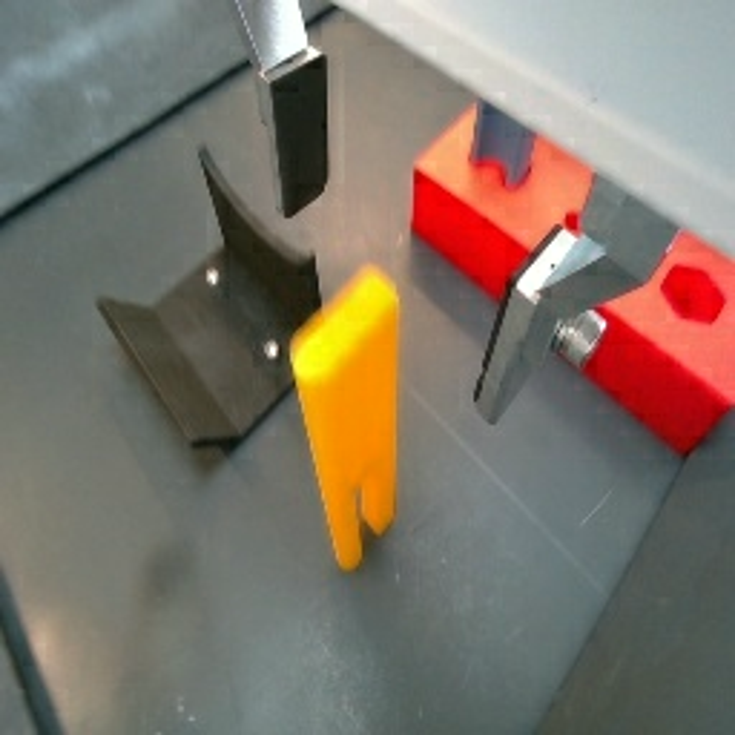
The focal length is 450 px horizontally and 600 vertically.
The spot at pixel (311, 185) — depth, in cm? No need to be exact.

around 16 centimeters

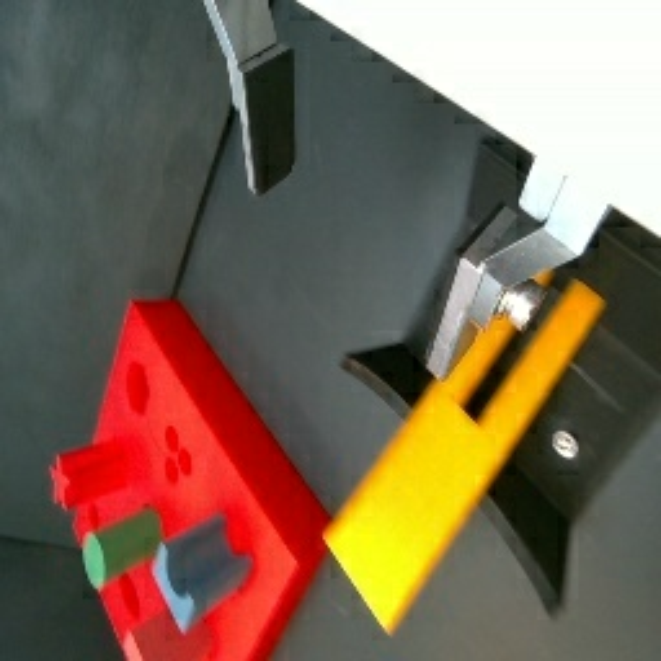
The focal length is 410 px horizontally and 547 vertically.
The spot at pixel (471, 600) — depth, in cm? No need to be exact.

around 25 centimeters

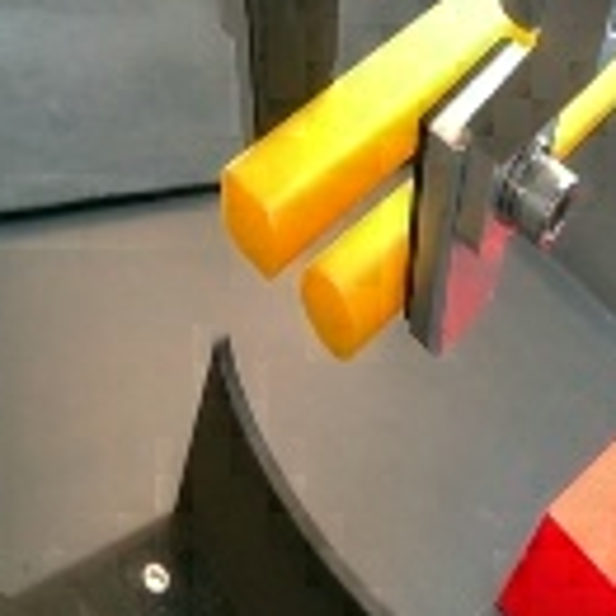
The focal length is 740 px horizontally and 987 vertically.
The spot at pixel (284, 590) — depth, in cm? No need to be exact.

around 26 centimeters

